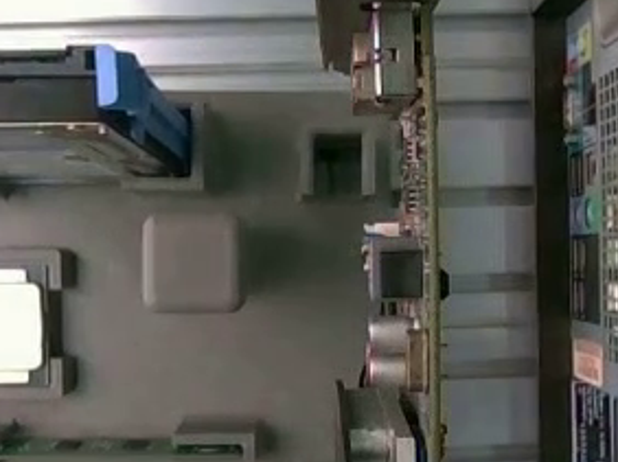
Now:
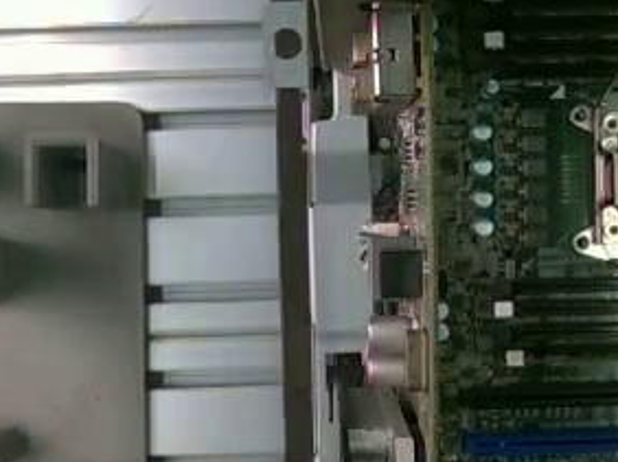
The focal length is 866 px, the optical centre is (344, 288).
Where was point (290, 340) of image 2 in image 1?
[544, 331]
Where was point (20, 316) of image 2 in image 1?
[267, 308]
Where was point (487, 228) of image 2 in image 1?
out of view
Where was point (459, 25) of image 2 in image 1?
out of view
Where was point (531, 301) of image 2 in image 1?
out of view
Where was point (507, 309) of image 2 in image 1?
out of view
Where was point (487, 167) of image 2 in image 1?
out of view
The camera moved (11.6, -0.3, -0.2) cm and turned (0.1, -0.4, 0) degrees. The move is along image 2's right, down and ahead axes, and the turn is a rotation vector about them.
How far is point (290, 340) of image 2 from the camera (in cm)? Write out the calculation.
Match in image 1: (544, 331)
Lens distortion: small
Without the rotation = (544, 331) rotated by (-0.1, 0.4, 0) degrees = (550, 333)
Shift in x = 550 − 290 = 260 px
Pixels from centre = 550 − 344 = 206 px
Depth = (focal length × move right − pixels from centre × move ahead) ÷ shift = (866 × 11.6 − 206 × (-0.2)) ÷ 260 = (10045.6 − (-41.2)) ÷ 260 = 10086.8 ÷ 260 = 38.8 cm
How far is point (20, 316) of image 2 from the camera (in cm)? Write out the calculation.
Match in image 1: (267, 308)
Lens distortion: small
Without the rotation = (267, 308) rotated by (-0.1, 0.4, 0) degrees = (273, 309)
Shift in x = 273 − 20 = 253 px
Pixels from centre = 273 − 344 = -71 px
Depth = (focal length × move right − pixels from centre × move ahead) ÷ shift = (866 × 11.6 − (-71) × (-0.2)) ÷ 253 = (10045.6 − 14.2) ÷ 253 = 10031.4 ÷ 253 = 39.6 cm
